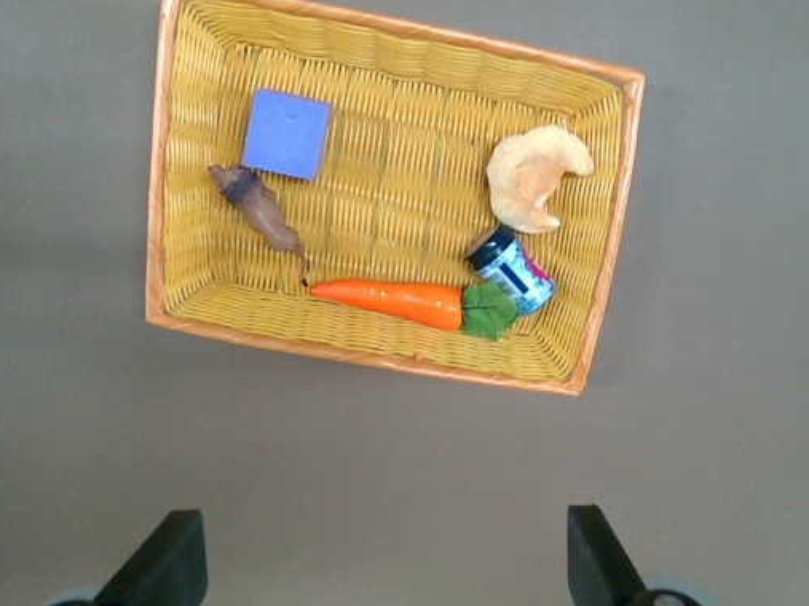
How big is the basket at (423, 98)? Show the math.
Physical size ~ 39.7 cm
Edges: (151, 149), (619, 236)
Size in the image = sqrt((619 - 151)**2 + (236 - 149)**2) = 476 px
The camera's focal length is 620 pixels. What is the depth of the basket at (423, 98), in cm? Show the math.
Distance from the camera = focal length * physical size / size in the image = 620 * 39.7 / 476 = 51.7 cm
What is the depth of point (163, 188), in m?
0.502
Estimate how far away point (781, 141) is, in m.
0.586
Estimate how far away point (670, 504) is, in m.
0.649
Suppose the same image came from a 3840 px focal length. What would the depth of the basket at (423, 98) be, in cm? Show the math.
Distance from the camera = focal length * physical size / size in the image = 3840 * 39.7 / 476 = 320.3 cm
